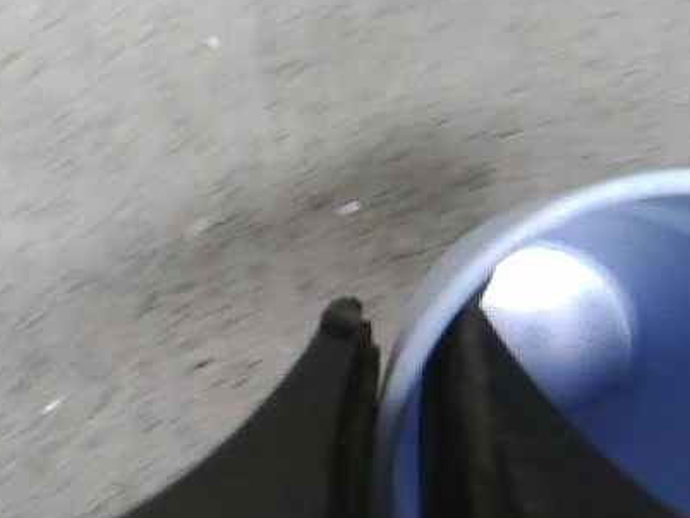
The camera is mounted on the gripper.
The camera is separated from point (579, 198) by 0.12 m.
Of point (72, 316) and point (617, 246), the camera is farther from point (72, 316).
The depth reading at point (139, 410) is 0.26 m.
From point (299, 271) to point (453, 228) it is 0.05 m.
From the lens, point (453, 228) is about 0.26 m away.
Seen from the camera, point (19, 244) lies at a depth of 0.26 m.
